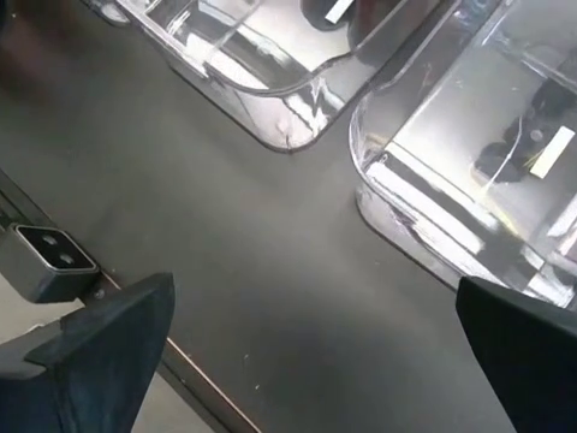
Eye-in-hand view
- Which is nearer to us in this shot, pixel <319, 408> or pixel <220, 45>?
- Pixel <319, 408>
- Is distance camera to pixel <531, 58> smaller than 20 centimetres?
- No
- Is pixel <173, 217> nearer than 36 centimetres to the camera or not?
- Yes
